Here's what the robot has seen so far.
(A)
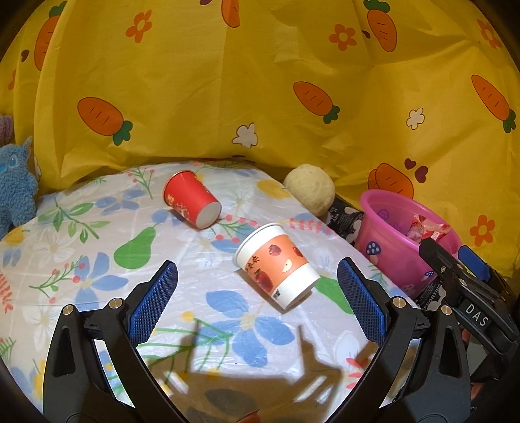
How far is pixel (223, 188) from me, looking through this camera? around 39.5 cm
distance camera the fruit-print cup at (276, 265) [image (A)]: around 19.3 cm
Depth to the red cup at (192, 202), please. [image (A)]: around 28.2 cm
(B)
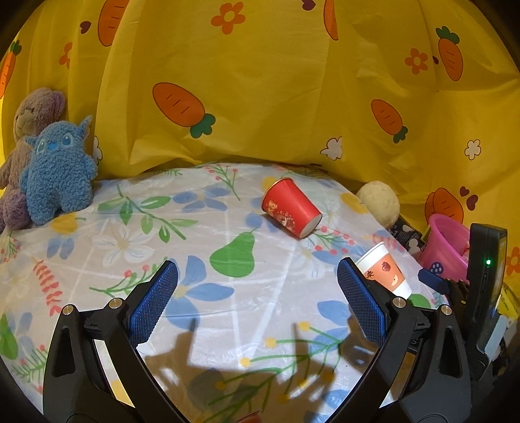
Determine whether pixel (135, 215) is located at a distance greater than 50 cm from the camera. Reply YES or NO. NO
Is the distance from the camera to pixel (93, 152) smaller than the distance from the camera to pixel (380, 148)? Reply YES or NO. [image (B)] YES
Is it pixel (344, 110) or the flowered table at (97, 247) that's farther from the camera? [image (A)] pixel (344, 110)
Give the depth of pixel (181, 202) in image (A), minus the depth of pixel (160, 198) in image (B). -5.4 cm
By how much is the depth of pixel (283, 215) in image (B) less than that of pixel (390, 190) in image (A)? 20.5 cm
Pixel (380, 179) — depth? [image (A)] around 50.3 cm
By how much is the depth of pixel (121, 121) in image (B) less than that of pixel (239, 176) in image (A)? 16.4 cm
